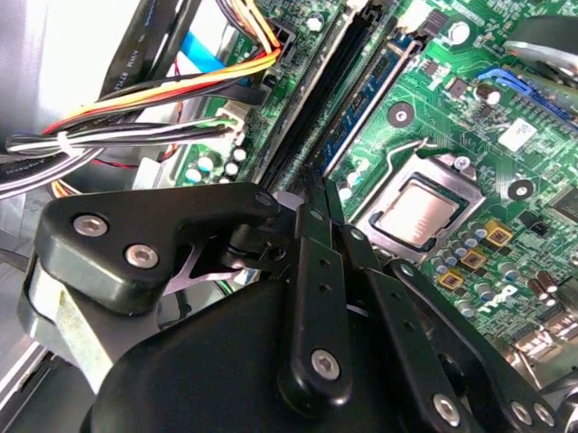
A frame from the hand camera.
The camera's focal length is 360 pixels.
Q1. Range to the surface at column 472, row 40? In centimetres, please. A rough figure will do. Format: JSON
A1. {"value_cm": 15}

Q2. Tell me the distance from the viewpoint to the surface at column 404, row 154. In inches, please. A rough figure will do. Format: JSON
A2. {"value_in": 7}

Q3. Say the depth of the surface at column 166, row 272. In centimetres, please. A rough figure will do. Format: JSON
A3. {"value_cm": 7}

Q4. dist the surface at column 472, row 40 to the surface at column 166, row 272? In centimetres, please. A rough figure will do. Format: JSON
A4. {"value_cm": 15}

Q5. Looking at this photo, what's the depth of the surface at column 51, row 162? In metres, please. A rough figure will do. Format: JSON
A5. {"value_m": 0.13}

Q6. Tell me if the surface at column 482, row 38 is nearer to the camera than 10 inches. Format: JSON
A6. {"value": true}

